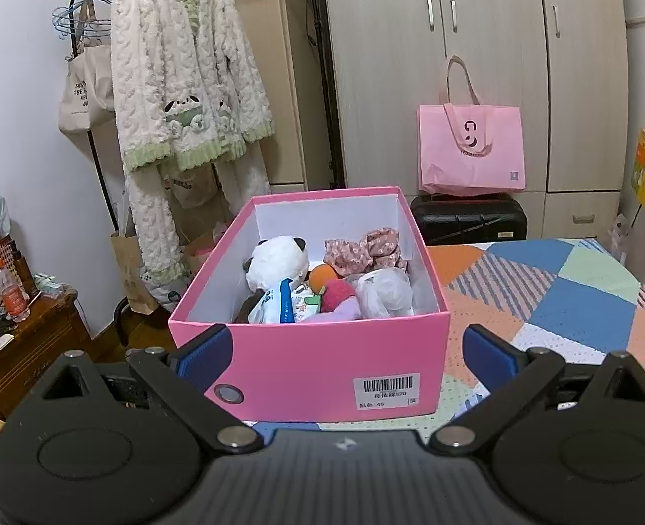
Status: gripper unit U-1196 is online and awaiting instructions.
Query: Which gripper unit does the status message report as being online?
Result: The status message reports that gripper unit U-1196 is online.
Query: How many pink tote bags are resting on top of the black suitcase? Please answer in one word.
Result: One
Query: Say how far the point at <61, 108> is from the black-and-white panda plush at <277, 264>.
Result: about 124.9cm
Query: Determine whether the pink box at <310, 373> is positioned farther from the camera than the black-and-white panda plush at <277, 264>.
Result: no
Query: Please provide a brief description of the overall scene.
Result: The photo shows a bedroom in which an open storage box holding soft toys and other small items rests on a patchwork-patterned bed. Behind it are pale wardrobes, a suitcase with a bag on top, and clothing hanging from a rack. The dark jaws of a gripper are visible in the foreground.
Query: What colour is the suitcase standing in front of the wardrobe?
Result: Black
